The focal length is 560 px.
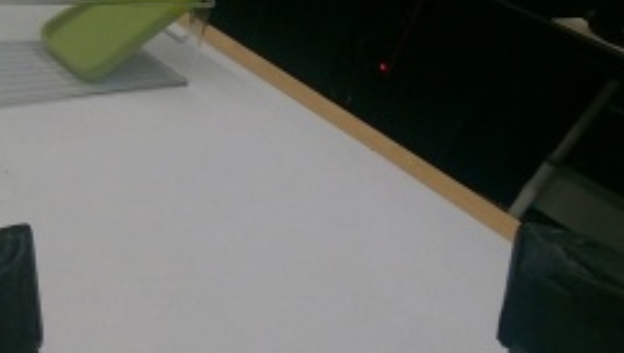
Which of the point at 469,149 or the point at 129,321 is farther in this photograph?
the point at 469,149

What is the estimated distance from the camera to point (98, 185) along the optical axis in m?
0.314

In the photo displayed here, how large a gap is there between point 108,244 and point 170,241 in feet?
0.114

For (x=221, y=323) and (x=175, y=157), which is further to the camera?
(x=175, y=157)

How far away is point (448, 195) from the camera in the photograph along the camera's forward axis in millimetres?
532

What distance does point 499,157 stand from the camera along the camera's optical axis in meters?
1.709

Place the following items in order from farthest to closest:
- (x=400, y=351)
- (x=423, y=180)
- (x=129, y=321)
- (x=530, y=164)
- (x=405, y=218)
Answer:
(x=530, y=164) > (x=423, y=180) > (x=405, y=218) > (x=400, y=351) > (x=129, y=321)

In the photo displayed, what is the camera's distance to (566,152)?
5.246 ft

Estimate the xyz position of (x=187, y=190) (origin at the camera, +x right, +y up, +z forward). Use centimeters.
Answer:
(-7.9, -0.9, 34.8)

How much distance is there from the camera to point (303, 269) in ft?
1.070

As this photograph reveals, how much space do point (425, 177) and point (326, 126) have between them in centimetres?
10.9

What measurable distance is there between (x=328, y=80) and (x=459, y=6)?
560 mm

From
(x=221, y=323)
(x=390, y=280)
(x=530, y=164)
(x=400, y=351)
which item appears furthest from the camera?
(x=530, y=164)

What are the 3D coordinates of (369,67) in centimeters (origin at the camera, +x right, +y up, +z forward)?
(19.7, 38.9, 209.8)

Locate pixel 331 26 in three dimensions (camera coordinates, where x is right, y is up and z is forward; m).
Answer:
(0.045, 0.408, 1.585)

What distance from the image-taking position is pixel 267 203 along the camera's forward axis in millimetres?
371

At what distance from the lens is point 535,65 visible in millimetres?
1602

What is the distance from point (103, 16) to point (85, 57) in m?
0.032

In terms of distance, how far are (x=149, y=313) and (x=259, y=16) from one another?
147.5 cm

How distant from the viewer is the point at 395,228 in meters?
0.408

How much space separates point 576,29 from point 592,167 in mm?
645

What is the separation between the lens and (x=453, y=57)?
71.10 inches

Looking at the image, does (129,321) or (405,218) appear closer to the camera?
(129,321)
